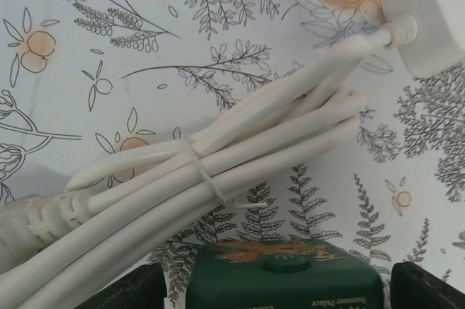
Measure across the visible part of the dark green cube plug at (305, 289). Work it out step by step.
Physical size: about 5.2 cm
Endpoints: (187, 289), (382, 289)
Apparent size = 382 - 187 = 195 px
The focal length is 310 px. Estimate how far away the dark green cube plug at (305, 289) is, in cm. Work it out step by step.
Depth = focal length * physical size / apparent size = 310 * 5.2 / 195 = 8.3 cm
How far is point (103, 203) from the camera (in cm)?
10.1
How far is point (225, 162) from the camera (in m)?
0.102
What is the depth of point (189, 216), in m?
0.104
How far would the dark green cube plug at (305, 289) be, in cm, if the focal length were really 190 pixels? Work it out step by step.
Depth = focal length * physical size / apparent size = 190 * 5.2 / 195 = 5.1 cm
